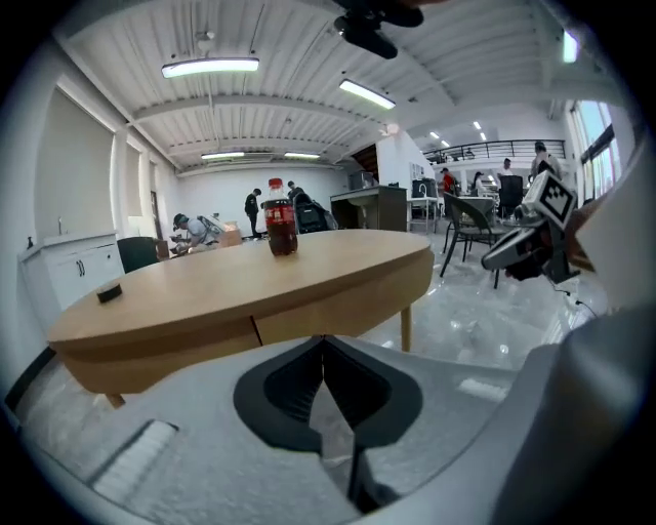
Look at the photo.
Give me the depth of the drawer seen at x=328, y=314. Use millimeters. -> about 202 mm
distance camera point x=377, y=135
Use millimeters. -> about 3644 mm
Point x=363, y=210 is it farther from camera than point x=265, y=289? -> yep
I'd like the distance from the camera to point x=403, y=279. Use millimeters. -> about 273 mm
So how far away from us is point x=363, y=300 in this picture (millimeters)? -> about 229 mm
